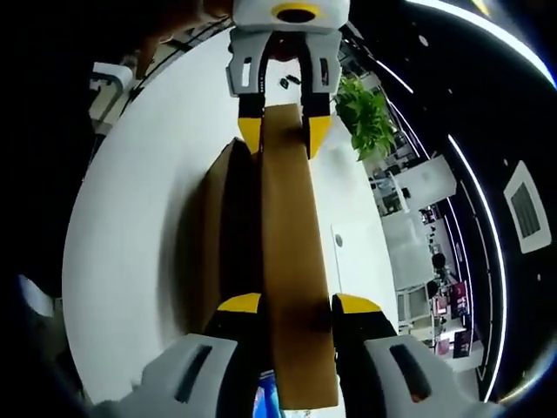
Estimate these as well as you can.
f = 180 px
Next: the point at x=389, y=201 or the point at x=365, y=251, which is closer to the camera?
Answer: point at x=365, y=251
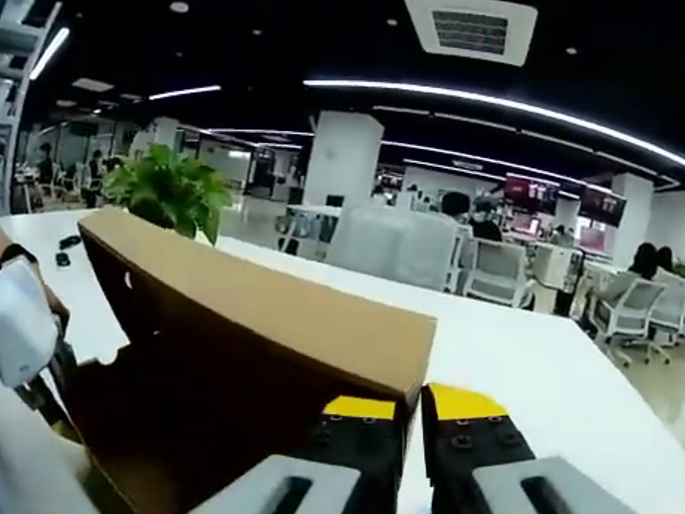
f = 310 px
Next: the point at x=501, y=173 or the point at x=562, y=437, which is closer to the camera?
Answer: point at x=562, y=437
